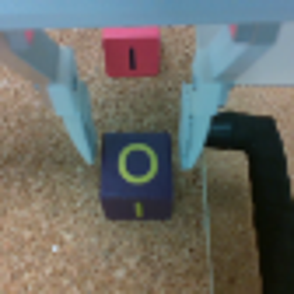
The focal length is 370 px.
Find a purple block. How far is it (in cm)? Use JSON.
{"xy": [138, 183], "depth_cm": 16.8}
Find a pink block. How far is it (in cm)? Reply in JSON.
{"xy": [134, 50], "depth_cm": 22.5}
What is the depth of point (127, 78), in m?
0.24
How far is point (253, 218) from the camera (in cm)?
27.5
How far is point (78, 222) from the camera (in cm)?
19.7
